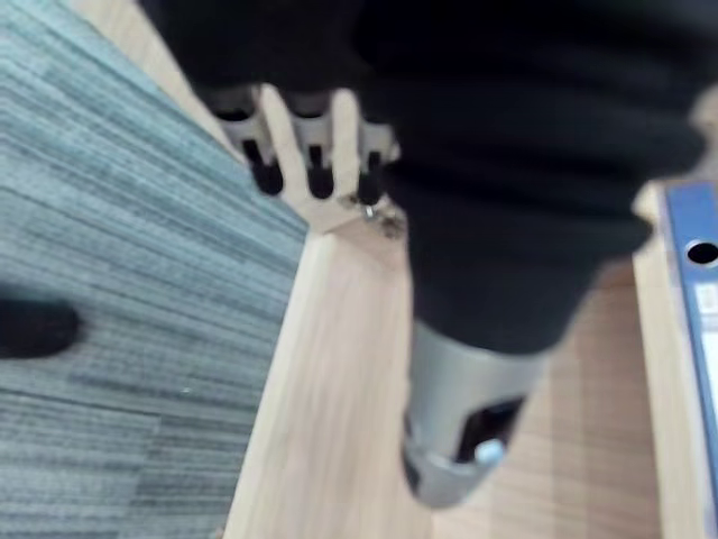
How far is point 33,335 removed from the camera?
31.4 cm

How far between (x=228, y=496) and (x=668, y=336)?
0.475 meters

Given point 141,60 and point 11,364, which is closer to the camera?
point 11,364

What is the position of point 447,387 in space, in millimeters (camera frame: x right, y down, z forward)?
(15, 21, 64)

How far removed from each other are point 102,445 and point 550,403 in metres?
0.573

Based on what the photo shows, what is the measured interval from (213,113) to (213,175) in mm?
399

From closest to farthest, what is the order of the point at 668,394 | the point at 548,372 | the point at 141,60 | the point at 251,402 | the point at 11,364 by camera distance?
the point at 668,394
the point at 11,364
the point at 141,60
the point at 251,402
the point at 548,372

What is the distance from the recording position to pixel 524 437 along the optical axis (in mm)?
522

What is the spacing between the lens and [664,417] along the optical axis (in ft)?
0.600

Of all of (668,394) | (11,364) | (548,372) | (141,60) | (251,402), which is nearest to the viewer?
(668,394)

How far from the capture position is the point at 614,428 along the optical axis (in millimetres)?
454

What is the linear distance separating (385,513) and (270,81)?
58.0 centimetres

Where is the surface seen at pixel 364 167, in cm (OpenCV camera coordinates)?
(-0.2, -4.5, 14.1)

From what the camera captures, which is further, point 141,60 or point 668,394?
point 141,60

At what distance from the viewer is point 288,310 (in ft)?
1.686

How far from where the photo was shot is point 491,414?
6.1 cm

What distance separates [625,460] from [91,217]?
0.698 meters

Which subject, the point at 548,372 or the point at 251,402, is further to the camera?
the point at 548,372

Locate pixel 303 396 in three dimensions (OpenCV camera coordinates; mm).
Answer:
(-84, 157, 441)

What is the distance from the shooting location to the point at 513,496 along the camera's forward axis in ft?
1.639

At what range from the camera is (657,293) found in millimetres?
207

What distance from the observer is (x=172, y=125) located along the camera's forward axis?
0.445 metres

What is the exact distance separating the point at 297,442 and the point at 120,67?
1.655ft
